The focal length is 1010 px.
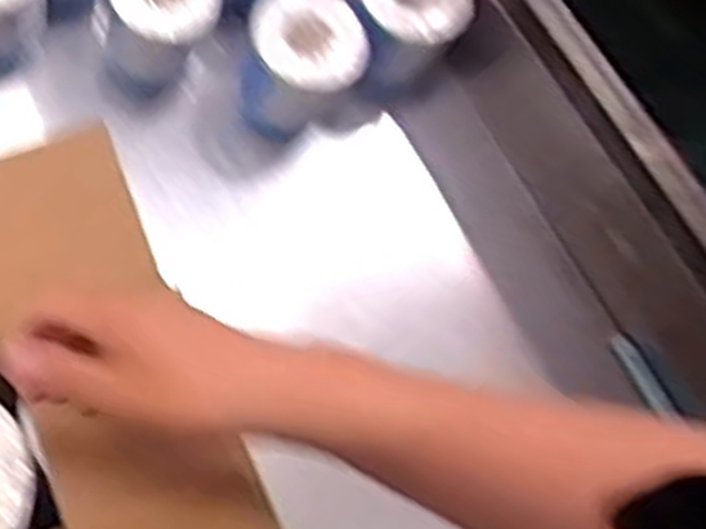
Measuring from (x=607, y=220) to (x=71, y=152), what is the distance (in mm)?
594

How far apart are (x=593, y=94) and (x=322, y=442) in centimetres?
56.7

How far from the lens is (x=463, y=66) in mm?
1039

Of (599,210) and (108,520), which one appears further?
(599,210)

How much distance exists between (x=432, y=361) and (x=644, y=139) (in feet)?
0.82

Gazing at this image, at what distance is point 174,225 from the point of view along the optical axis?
991mm

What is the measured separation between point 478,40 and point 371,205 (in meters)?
0.18

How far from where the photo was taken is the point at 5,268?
53.1 centimetres

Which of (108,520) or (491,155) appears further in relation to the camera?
(491,155)

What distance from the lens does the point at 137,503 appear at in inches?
19.64

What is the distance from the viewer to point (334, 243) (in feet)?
3.20

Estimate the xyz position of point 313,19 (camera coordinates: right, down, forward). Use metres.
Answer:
(-0.035, -0.220, 0.923)

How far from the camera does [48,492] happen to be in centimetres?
49.6

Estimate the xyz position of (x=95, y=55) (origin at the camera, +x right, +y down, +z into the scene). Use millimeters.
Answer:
(-248, -204, 964)

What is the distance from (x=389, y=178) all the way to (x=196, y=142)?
183mm

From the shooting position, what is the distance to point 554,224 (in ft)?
3.40

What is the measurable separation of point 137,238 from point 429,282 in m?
0.45

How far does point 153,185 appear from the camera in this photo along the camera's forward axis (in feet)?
3.24

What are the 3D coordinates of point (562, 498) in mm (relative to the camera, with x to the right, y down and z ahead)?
(74, 88, 444)

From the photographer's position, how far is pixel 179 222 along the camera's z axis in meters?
0.99

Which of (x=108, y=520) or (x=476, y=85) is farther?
(x=476, y=85)
